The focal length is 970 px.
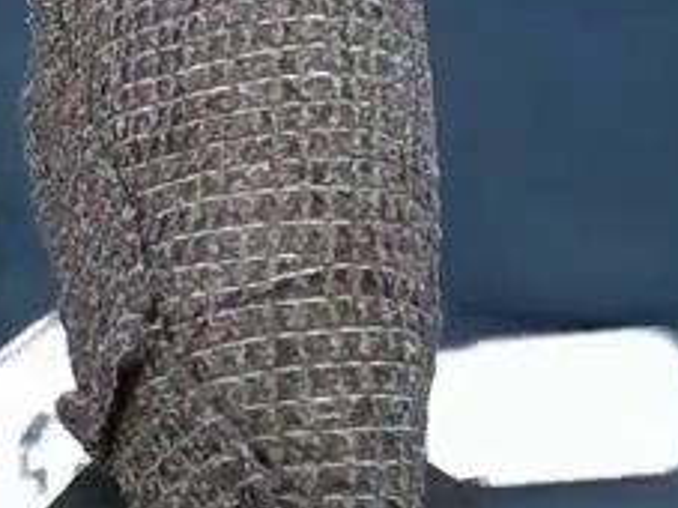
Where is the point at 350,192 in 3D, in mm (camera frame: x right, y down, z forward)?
(1, -5, 80)

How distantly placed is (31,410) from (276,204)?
15.3 cm

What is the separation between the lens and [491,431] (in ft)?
0.827

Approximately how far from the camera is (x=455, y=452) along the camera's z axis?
25.1 centimetres

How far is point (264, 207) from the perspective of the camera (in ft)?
0.258

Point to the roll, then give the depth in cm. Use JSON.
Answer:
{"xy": [237, 258], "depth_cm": 7.8}

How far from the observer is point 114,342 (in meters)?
0.079

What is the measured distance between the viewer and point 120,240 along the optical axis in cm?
8.0

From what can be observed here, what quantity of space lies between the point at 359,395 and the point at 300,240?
0.013 m

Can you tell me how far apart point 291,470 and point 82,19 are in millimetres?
43

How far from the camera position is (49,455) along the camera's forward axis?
20.8cm

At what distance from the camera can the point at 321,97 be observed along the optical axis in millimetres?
81

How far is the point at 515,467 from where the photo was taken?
252 mm

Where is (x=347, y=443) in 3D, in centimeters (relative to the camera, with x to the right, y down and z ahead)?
(0.0, 1.5, 7.7)
